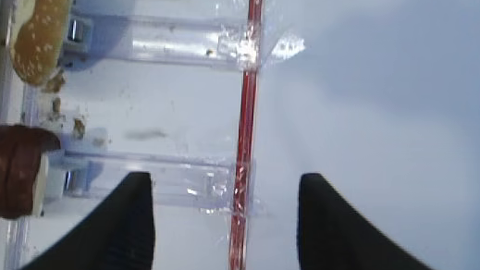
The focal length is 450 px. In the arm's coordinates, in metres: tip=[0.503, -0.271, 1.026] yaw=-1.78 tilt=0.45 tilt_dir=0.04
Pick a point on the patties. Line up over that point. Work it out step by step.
Patties: pixel (6, 170)
Going straight down, the gripper lands at: (257, 143)
Offset right in the picture ≈ -0.155 m
Offset up in the picture ≈ -0.013 m
Picture right, in the arm's axes = (cos(yaw), sin(yaw)) = (cos(-1.78), sin(-1.78)) = (-0.208, -0.978)
Picture up, in the arm's axes = (-sin(yaw), cos(yaw)) = (0.978, -0.208)
Move = offset right × picture right + offset up × picture up = -0.155 × (-0.208, -0.978) + (-0.013) × (0.978, -0.208) = (0.020, 0.154) m
New position = tip + move = (0.503, -0.271) + (0.020, 0.154) = (0.523, -0.117) m
Length of the move = √(0.020² + 0.154²) = 0.155 m
Lined up already (within 0.02 m)? 0.155 ≥ 0.02, so no
